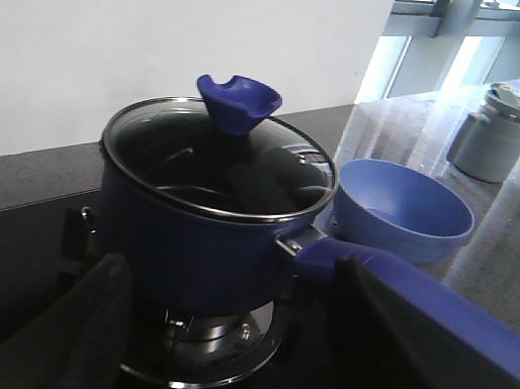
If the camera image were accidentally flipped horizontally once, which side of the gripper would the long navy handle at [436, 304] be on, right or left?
left

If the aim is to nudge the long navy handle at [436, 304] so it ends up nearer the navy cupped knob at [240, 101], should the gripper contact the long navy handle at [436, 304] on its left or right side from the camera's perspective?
right

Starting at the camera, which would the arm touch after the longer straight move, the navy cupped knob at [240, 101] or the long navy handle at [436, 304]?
the navy cupped knob

